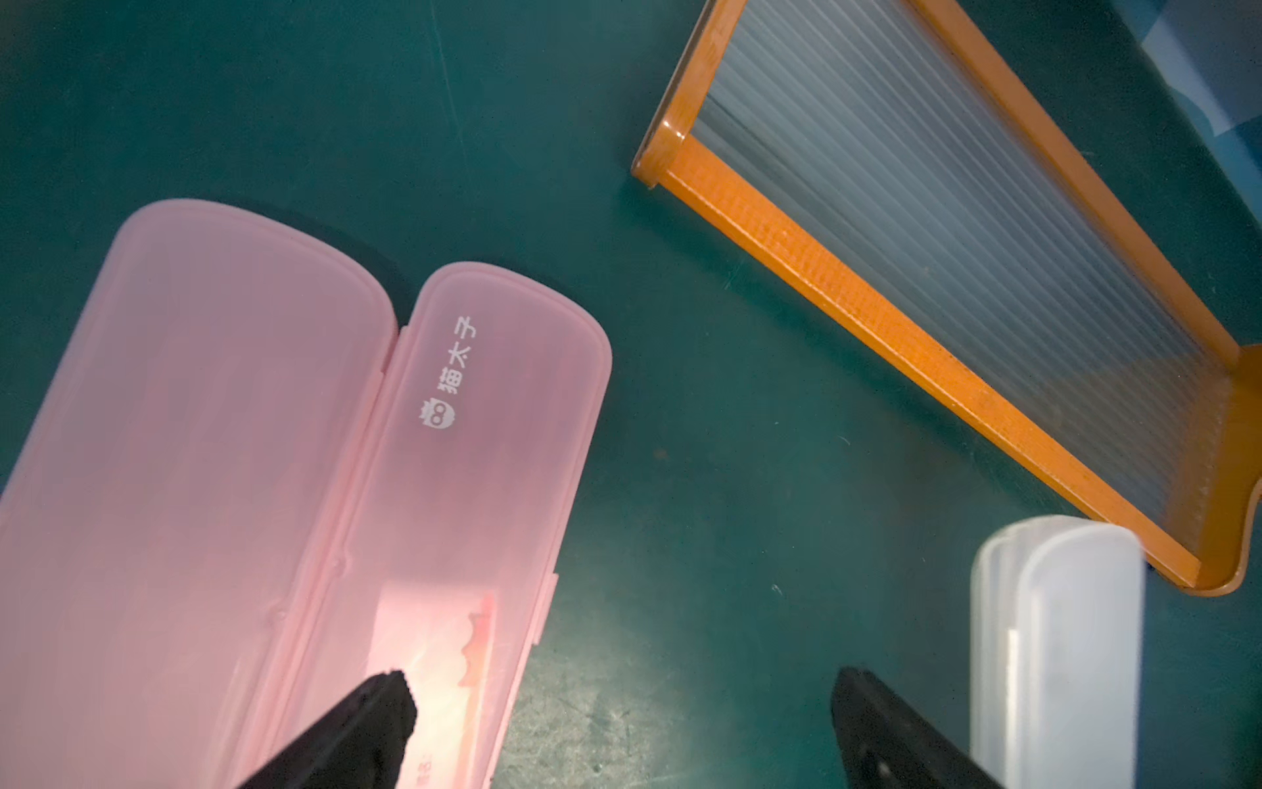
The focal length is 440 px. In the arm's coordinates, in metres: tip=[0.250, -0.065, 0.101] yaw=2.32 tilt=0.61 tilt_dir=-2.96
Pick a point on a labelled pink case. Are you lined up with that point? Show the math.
Labelled pink case: pixel (286, 500)
Where the gripper would land, going straight down: (550, 579)
Gap right in the picture ≈ -0.085 m
Gap up in the picture ≈ 0.032 m
Picture right, in the arm's axes = (cos(yaw), sin(yaw)) = (cos(2.32), sin(2.32)) = (-0.681, 0.732)
Picture up, in the arm's axes = (-sin(yaw), cos(yaw)) = (-0.732, -0.681)
Move = gap right · picture right + gap up · picture up = -0.085 · (-0.681, 0.732) + 0.032 · (-0.732, -0.681) = (0.034, -0.084) m
New position = tip + move = (0.250, -0.065) + (0.034, -0.084) = (0.284, -0.149) m
Distance to move = √(0.034² + (-0.084)²) = 0.091 m
Lined up (within 0.02 m)? 0.091 ≥ 0.02, so no
